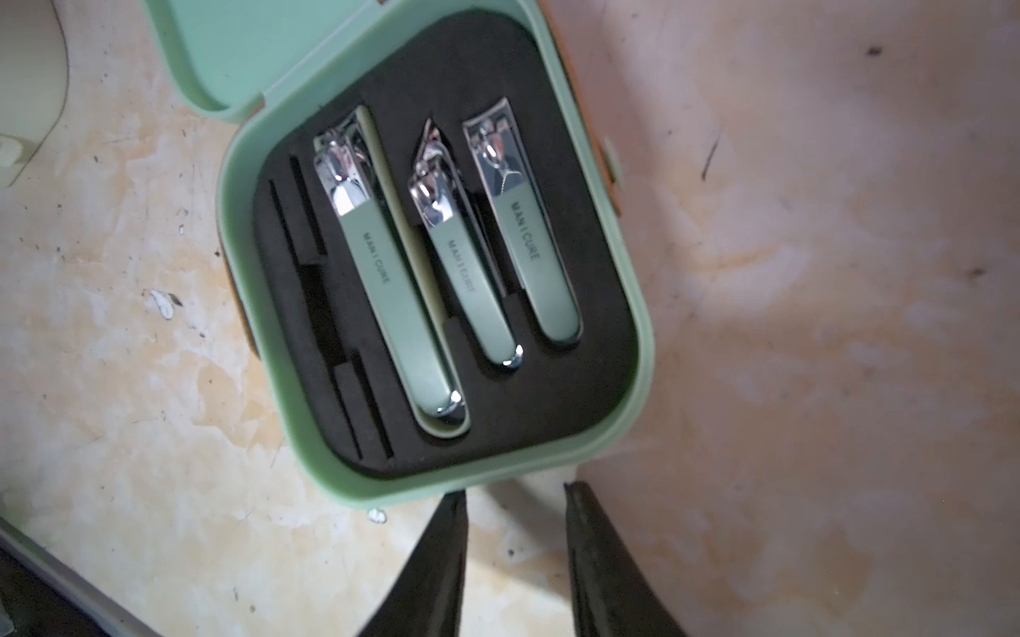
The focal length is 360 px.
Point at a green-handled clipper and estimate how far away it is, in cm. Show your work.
Pixel: (490, 131)
Opposite edges: (501, 232), (545, 217)
Apparent span = sqrt((545 - 501)^2 + (232 - 217)^2) = 46 px
Actual span ≈ 1.1 cm
Depth = focal length * actual span / apparent span = 360 * 1.1 / 46 = 8.6 cm
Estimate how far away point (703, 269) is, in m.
0.085
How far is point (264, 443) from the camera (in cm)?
13.9
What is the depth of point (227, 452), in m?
0.147
